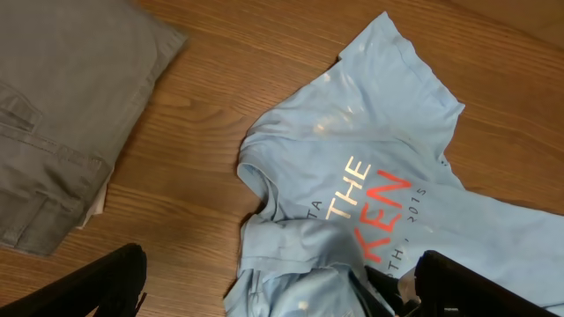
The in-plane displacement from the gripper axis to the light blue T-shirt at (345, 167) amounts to 8cm to the right and 11cm down.
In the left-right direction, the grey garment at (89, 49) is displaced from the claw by 18cm to the left.
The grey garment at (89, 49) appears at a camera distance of 26cm.
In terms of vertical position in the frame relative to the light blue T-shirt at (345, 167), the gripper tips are further down.
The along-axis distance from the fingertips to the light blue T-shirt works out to 27cm.
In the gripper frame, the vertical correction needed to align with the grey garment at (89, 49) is 5cm up.
